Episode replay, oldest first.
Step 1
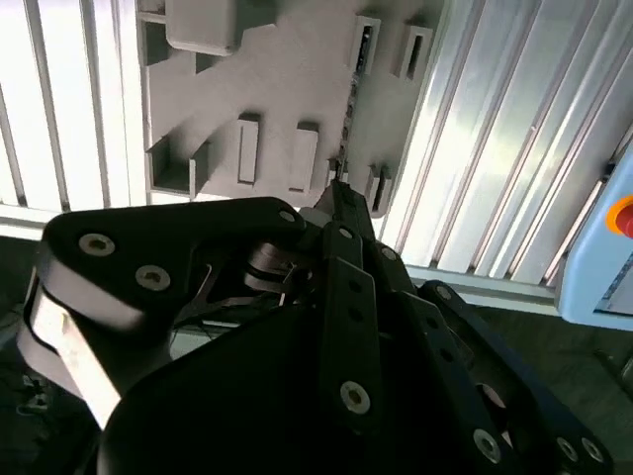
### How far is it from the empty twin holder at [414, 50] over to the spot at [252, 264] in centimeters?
22.8 cm

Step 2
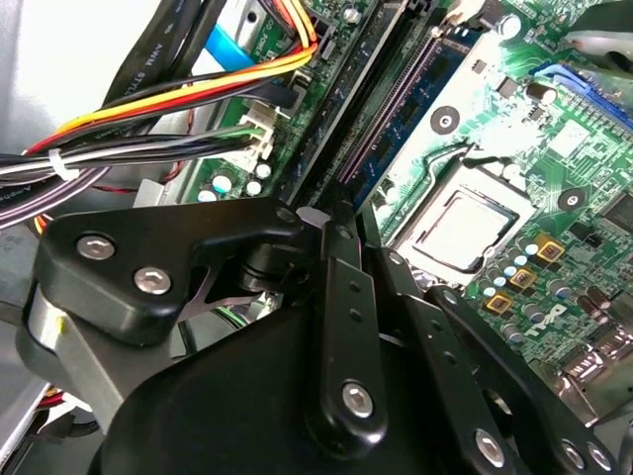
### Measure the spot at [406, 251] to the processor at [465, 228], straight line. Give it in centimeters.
2.9 cm

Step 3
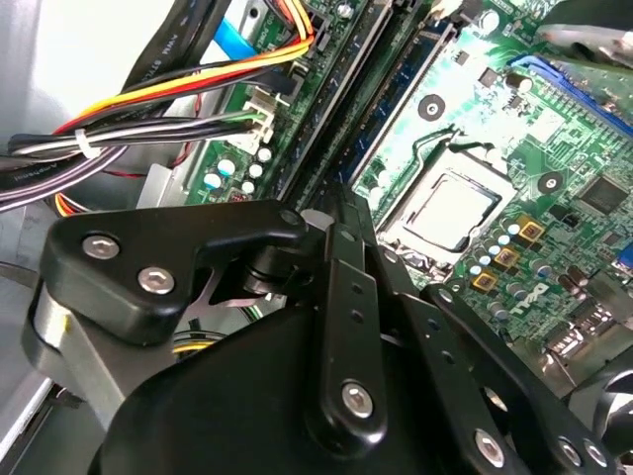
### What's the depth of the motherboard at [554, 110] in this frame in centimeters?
17.5 cm

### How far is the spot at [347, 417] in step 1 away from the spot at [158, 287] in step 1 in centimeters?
4.2 cm

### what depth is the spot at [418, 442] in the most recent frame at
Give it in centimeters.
7.1 cm

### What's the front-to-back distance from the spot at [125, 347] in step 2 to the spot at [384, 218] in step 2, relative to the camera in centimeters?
11.0 cm

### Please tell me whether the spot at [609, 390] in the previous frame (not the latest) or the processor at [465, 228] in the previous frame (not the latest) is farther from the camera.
the spot at [609, 390] in the previous frame (not the latest)

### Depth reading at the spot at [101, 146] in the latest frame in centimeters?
12.3 cm

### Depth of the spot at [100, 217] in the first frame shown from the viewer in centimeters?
8.3 cm

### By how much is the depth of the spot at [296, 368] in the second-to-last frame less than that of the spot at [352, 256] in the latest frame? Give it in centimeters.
4.0 cm

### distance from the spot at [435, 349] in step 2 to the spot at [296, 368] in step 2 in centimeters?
3.3 cm

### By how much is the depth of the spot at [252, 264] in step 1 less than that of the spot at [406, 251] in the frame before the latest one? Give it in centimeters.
7.4 cm

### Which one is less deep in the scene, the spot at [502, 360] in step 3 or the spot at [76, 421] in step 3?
the spot at [502, 360] in step 3

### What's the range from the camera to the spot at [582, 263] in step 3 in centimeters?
22.1 cm

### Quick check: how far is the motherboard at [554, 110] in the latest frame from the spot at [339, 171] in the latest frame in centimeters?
10.1 cm

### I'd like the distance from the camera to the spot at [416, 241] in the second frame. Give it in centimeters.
18.4 cm

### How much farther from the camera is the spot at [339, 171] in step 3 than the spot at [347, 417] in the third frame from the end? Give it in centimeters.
11.7 cm

